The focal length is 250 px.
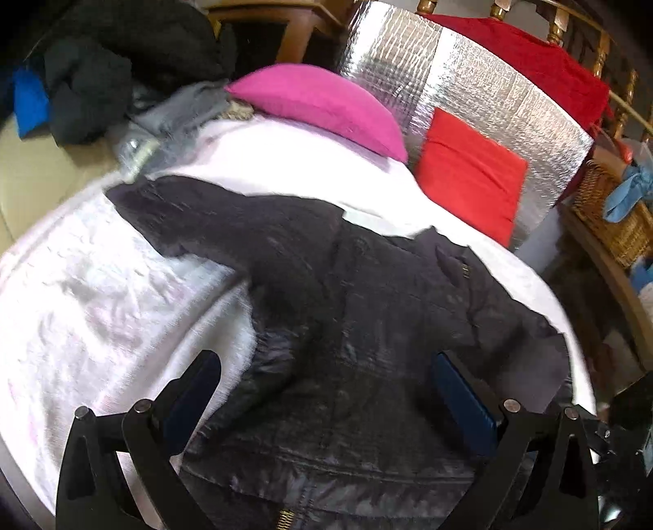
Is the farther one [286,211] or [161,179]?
[161,179]

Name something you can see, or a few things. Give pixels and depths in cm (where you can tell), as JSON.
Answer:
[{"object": "black jacket", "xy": [367, 294], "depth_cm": 25.9}, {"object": "pink pillow", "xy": [327, 102], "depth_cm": 39.5}, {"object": "white bedspread", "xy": [102, 285]}, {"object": "red cushion", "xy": [469, 179], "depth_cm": 62.5}, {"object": "wicker basket", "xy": [618, 235]}]

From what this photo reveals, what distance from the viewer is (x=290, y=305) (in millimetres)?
168

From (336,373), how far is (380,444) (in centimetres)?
6.8

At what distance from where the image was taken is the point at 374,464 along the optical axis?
142 mm

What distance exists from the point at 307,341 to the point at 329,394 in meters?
0.045

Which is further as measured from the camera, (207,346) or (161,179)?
(161,179)

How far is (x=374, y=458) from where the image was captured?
0.477 ft

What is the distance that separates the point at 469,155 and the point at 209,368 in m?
0.857

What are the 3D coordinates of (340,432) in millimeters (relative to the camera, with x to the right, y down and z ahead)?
(11, 110, 155)

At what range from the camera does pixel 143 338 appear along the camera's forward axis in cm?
16.3

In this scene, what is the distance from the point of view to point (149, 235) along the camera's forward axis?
22.0cm

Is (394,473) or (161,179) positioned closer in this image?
(394,473)

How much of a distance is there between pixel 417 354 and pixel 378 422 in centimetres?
8.4

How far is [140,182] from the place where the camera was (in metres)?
0.284

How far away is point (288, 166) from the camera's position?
1.463ft

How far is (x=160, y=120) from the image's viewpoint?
309 millimetres

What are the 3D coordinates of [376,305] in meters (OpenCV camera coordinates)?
(0.053, 0.027, 0.253)
